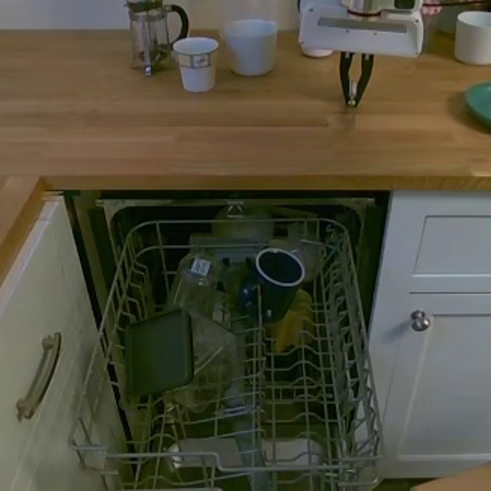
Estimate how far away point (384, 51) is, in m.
0.97
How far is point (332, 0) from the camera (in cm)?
94.4
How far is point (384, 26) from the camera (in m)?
0.94
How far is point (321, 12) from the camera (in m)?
0.94
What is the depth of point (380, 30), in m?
0.95
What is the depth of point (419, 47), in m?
0.95
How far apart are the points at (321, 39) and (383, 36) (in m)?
0.10
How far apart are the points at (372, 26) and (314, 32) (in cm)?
9.4
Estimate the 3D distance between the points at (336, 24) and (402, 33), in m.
0.11
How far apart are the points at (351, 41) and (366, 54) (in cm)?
3.6
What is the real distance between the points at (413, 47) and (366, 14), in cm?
9.5
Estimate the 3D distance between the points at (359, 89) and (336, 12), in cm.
13.9
